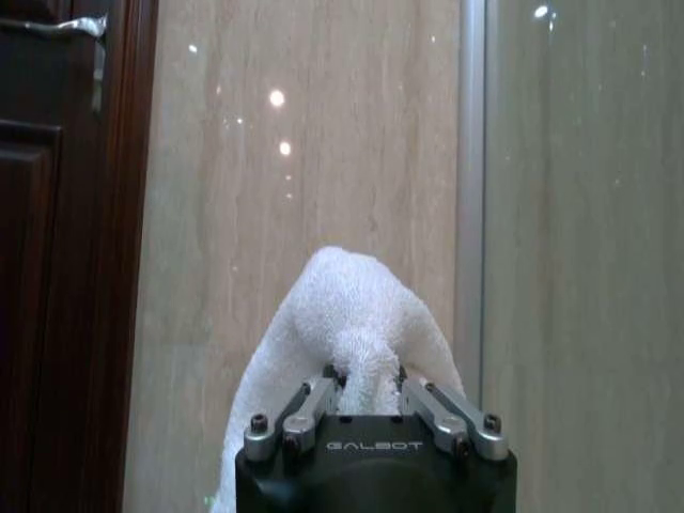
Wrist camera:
Report the depth value at the towel located at x=347, y=315. (Unit: cm) A rough figure will do. Return JSON.
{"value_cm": 19}
Answer this for the image: the surface at x=103, y=321 closer to the camera than the surface at x=487, y=137? Return JSON.
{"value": true}
The towel located at x=347, y=315 and the surface at x=154, y=346: distance in cm? A rough figure will do. Return JSON.
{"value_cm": 44}
From where this photo was taken, how far away is the surface at x=165, y=354 in cm? A rough figure will do. Return JSON.
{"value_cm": 52}
How far from the camera would you say the surface at x=154, y=346 is in cm? A rough figure will do. Return JSON.
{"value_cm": 52}
What distance separates the surface at x=273, y=253 from the camera in cm? A rough figure will do. Return JSON.
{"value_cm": 55}
Depth reading at the surface at x=174, y=44 in cm? A rough figure will do. Return JSON.
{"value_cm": 55}
camera to the surface at x=199, y=218 distance pls
(Unit: cm) A rough figure will do. Return JSON.
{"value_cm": 54}
